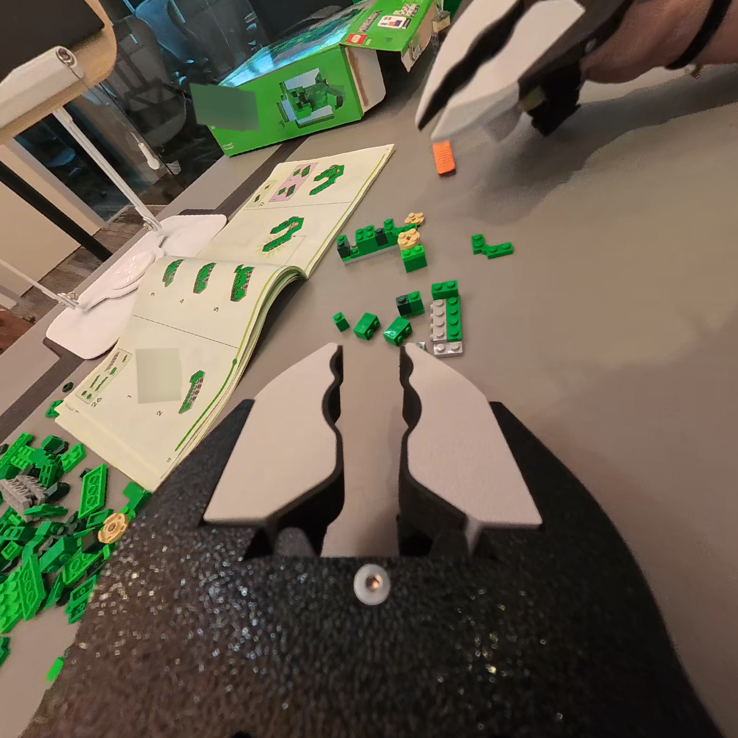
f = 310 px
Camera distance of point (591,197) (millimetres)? 209
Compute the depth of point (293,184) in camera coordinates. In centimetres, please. 37.8
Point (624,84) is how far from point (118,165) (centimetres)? 428.0
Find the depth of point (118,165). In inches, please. 120.8
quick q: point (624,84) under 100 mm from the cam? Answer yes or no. No
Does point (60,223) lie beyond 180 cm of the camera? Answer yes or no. No
